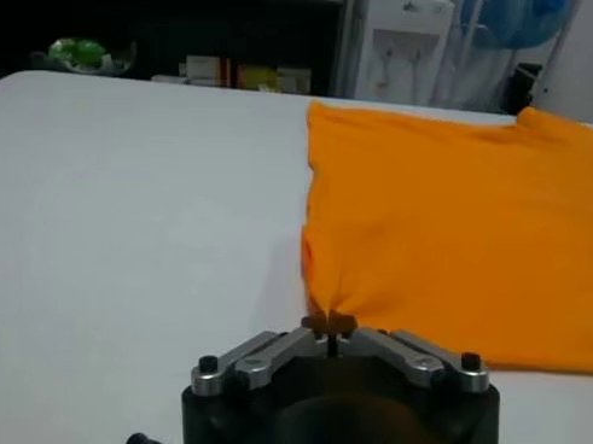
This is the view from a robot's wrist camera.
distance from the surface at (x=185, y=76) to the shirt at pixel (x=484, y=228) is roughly 155.9 centimeters
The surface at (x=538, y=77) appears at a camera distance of 151.3 centimeters.
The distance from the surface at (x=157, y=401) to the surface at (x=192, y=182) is 22.7 centimeters.
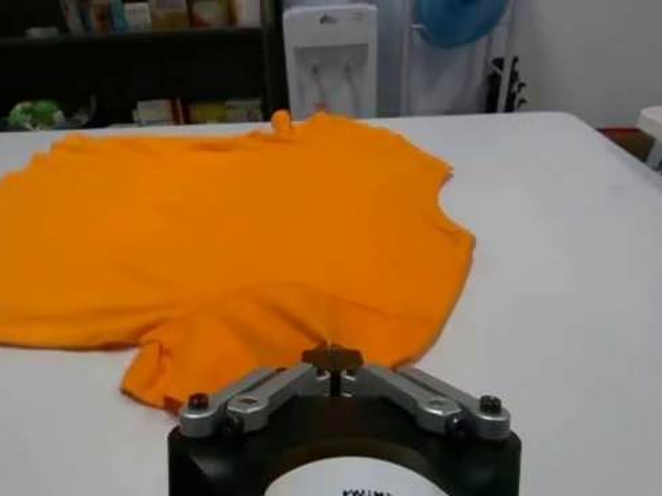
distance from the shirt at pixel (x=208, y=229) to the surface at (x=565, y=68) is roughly 183.0 centimeters
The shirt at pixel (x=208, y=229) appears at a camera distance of 41.2 centimeters.
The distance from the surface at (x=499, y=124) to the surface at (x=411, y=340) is 46.6 centimeters.
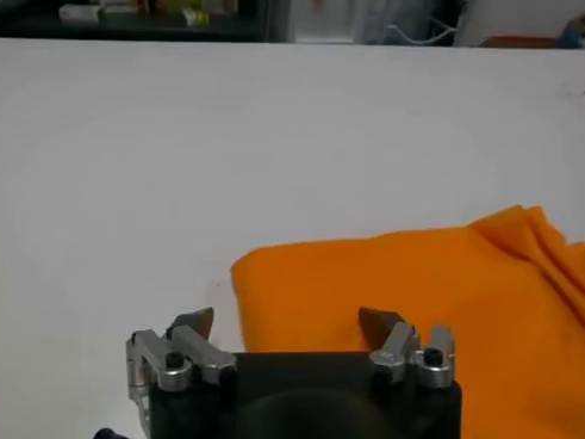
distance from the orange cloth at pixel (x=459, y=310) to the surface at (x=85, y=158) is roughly 34.3 centimeters
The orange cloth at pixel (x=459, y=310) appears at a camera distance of 28.1 centimeters.
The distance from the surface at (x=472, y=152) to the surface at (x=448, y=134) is 3.7 centimeters.
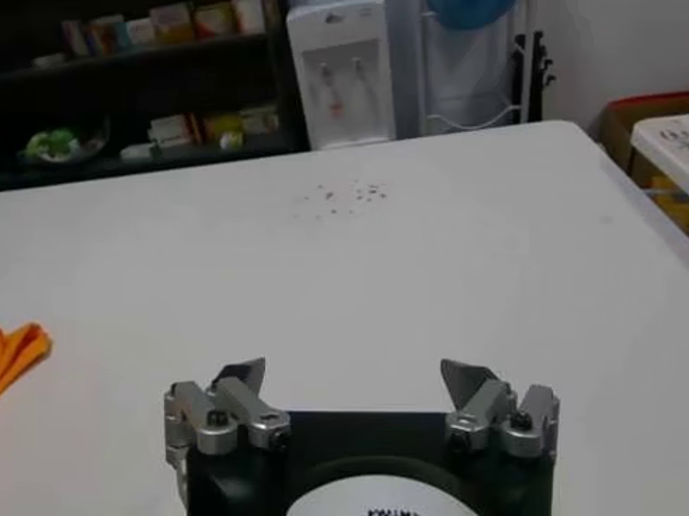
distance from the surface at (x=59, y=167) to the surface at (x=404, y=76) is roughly 141.2 centimeters
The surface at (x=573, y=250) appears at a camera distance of 42.6 centimeters.
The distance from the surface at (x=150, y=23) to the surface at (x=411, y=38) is 93.9 centimeters.
